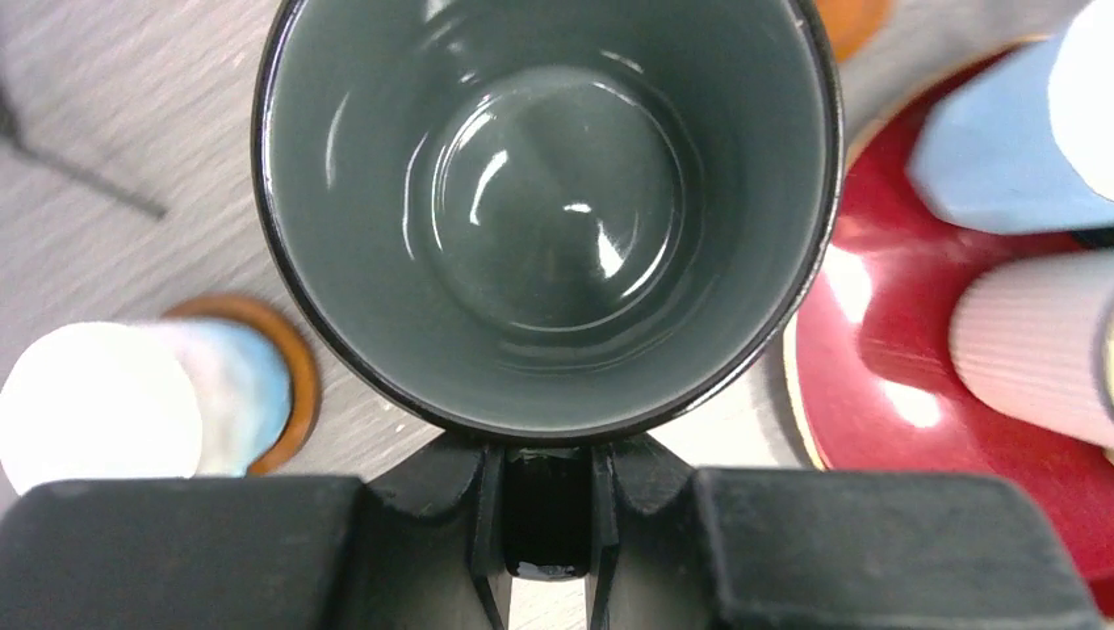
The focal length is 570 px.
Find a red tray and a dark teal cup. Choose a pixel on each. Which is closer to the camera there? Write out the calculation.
Red tray: at (891, 416), depth ≈ 31.1 cm
Dark teal cup: at (547, 167), depth ≈ 14.4 cm
Depths: 14.4 < 31.1
Closer: dark teal cup
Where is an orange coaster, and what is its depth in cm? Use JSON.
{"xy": [242, 309], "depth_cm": 31.5}
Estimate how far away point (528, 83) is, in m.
0.14
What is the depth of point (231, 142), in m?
0.32
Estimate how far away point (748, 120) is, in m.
0.10
